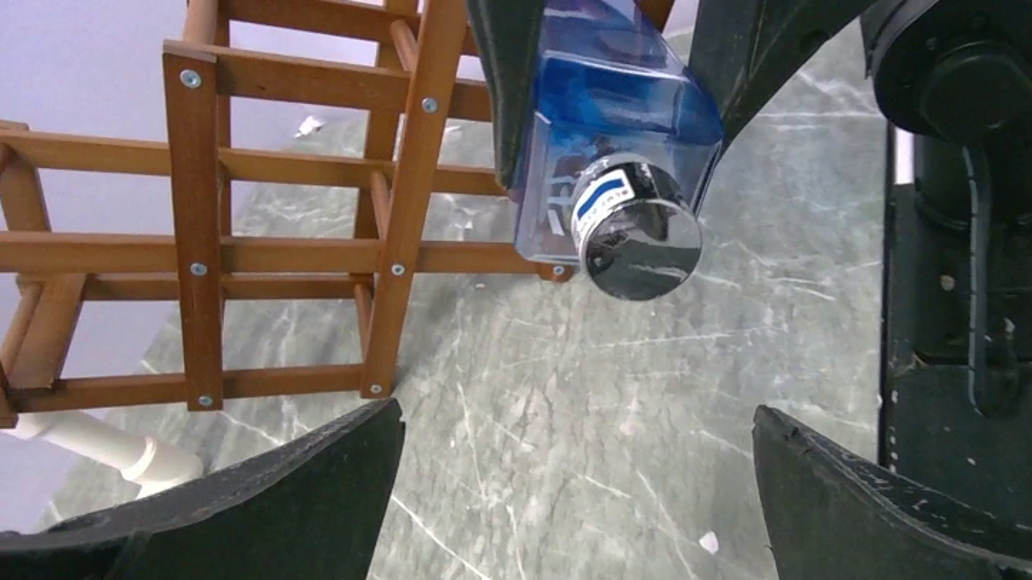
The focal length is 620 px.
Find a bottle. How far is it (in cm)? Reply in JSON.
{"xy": [626, 134], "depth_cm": 17.7}
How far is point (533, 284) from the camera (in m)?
0.442
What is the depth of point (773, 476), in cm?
13.1
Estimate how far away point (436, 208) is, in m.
0.546
